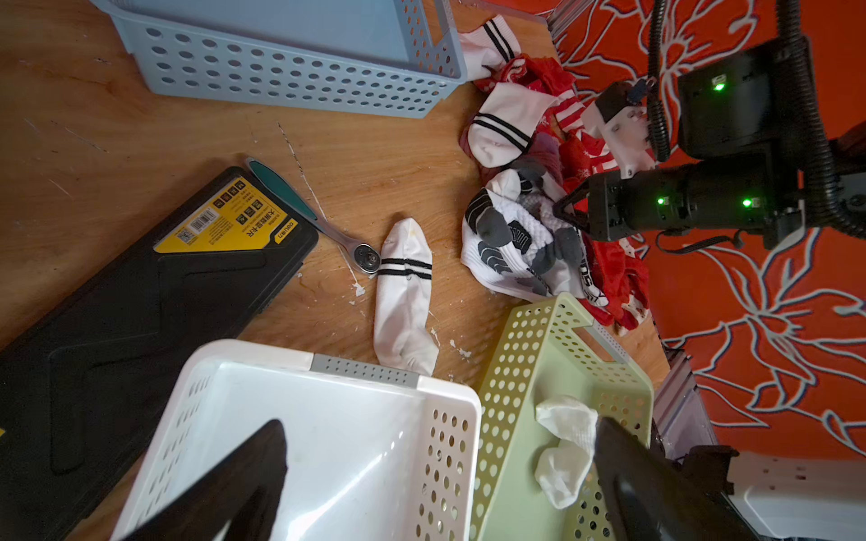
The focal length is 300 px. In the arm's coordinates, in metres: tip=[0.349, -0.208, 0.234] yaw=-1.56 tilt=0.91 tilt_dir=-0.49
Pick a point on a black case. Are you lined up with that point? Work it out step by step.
Black case: at (91, 367)
Spot straight below the gripper: (313, 387)
Gap right in the image: about -0.135 m
Gap up in the image: about 0.016 m
Image right, in the arm's axes = (cos(yaw), sin(yaw)) = (cos(-1.56), sin(-1.56)) = (0.011, -1.000)
Image up, in the arm's axes = (-sin(yaw), cos(yaw)) = (1.000, 0.011)
Move = gap right * image right + gap up * image up = -0.135 * (0.011, -1.000) + 0.016 * (1.000, 0.011) = (0.015, 0.135) m
Target = tip + move = (0.349, -0.208) + (0.015, 0.135) = (0.364, -0.073) m
Length of the move = sqrt(0.015^2 + 0.135^2) = 0.136 m
Lined up (within 0.02 m)? 0.136 >= 0.02, so no
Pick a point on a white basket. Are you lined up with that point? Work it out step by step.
White basket: at (380, 427)
Spot straight below the gripper: (313, 387)
Gap right in the image: about 0.065 m
Gap up in the image: about -0.036 m
Image right, in the arm's axes = (cos(yaw), sin(yaw)) = (cos(-1.56), sin(-1.56)) = (0.011, -1.000)
Image up, in the arm's axes = (-sin(yaw), cos(yaw)) = (1.000, 0.011)
Move = gap right * image right + gap up * image up = 0.065 * (0.011, -1.000) + (-0.036) * (1.000, 0.011) = (-0.035, -0.065) m
Target = tip + move = (0.349, -0.208) + (-0.035, -0.065) = (0.314, -0.273) m
Length of the move = sqrt((-0.035)^2 + (-0.065)^2) = 0.074 m
Lined up (within 0.02 m)? 0.074 >= 0.02, so no
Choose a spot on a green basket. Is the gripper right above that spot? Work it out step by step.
Green basket: at (536, 327)
Spot straight below the gripper: (313, 387)
Gap right in the image: about 0.219 m
Gap up in the image: about 0.054 m
Image right, in the arm's axes = (cos(yaw), sin(yaw)) = (cos(-1.56), sin(-1.56)) = (0.011, -1.000)
Image up, in the arm's axes = (-sin(yaw), cos(yaw)) = (1.000, 0.011)
Move = gap right * image right + gap up * image up = 0.219 * (0.011, -1.000) + 0.054 * (1.000, 0.011) = (0.056, -0.218) m
Target = tip + move = (0.349, -0.208) + (0.056, -0.218) = (0.405, -0.426) m
Length of the move = sqrt(0.056^2 + (-0.218)^2) = 0.225 m
Lined up (within 0.02 m)? 0.225 >= 0.02, so no
